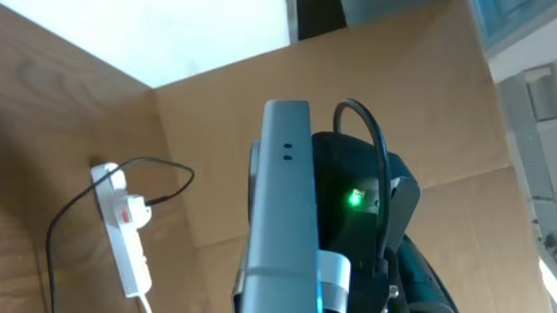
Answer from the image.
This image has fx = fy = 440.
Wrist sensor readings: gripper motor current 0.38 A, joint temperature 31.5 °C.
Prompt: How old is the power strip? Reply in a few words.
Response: Can't tell from the photo

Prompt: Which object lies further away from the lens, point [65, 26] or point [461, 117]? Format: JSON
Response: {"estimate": "point [461, 117]"}

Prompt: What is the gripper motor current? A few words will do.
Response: 0.38 A

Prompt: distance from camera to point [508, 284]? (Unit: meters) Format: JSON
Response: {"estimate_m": 0.997}

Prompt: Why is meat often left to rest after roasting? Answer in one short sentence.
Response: Resting helps the meat keep its juices when it is cut.

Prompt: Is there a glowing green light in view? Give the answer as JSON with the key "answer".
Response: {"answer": "yes"}

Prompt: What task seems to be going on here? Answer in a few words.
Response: Possibly plugging or unplugging at a power strip

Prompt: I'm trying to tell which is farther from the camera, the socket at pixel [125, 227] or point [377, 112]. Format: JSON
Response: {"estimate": "point [377, 112]"}

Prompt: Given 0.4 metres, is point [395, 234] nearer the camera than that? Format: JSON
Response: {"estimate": true}

